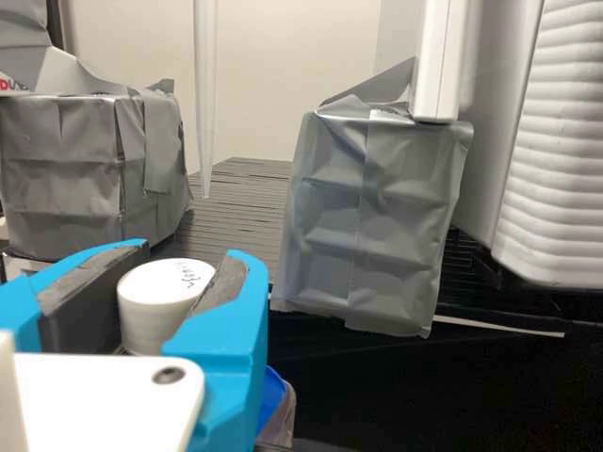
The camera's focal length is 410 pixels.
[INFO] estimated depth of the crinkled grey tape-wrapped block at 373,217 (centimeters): 21.9
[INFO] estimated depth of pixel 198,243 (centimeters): 34.4
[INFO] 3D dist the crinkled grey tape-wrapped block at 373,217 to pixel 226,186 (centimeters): 36.5
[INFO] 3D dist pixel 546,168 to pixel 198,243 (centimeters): 25.5
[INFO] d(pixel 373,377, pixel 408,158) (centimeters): 27.7
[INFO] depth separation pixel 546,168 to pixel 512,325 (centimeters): 6.9
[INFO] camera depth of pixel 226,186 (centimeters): 55.3
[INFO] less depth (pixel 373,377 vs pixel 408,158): pixel 408,158
